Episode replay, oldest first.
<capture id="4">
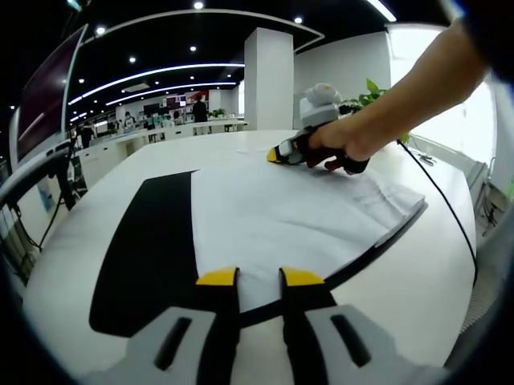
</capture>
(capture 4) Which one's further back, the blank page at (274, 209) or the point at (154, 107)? point at (154, 107)
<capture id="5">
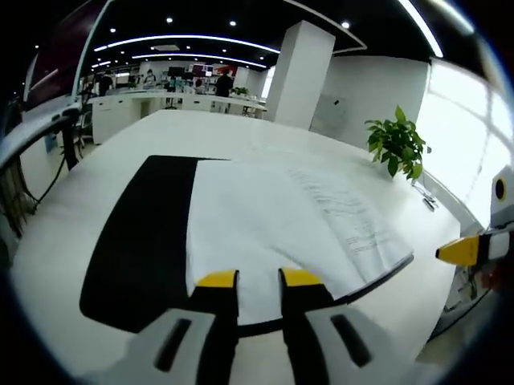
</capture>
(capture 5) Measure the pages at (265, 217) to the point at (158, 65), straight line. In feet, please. 24.8
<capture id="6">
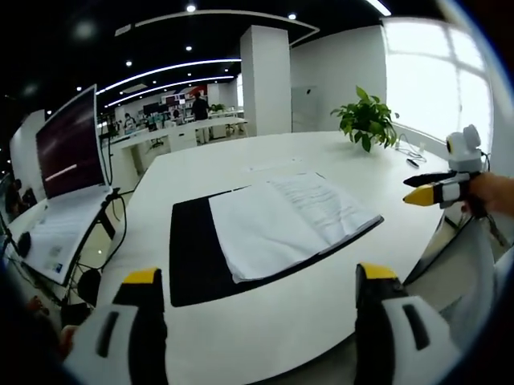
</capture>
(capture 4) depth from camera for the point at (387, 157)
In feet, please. 1.7
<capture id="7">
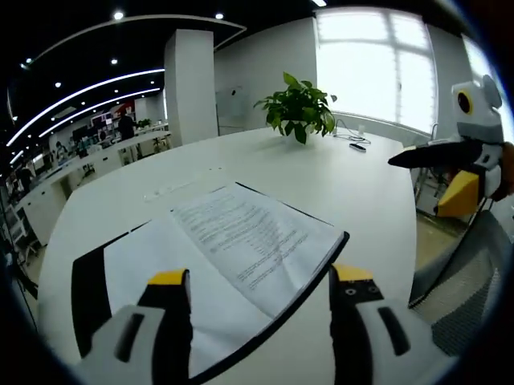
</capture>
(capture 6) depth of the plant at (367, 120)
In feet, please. 2.3
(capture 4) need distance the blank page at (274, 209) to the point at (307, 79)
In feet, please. 12.9
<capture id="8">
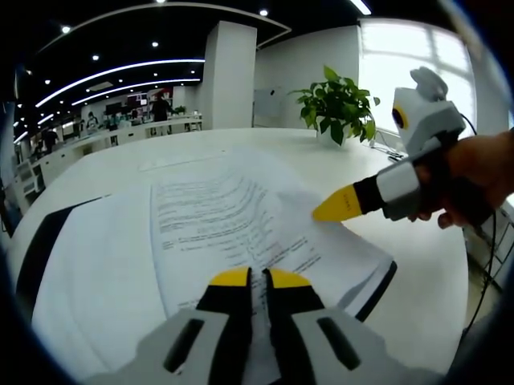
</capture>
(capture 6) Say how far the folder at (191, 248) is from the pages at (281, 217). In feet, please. 0.7
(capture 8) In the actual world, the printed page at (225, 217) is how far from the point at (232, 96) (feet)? 9.1
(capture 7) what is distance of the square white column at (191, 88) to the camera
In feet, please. 7.2
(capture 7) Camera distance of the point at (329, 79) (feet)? 6.0
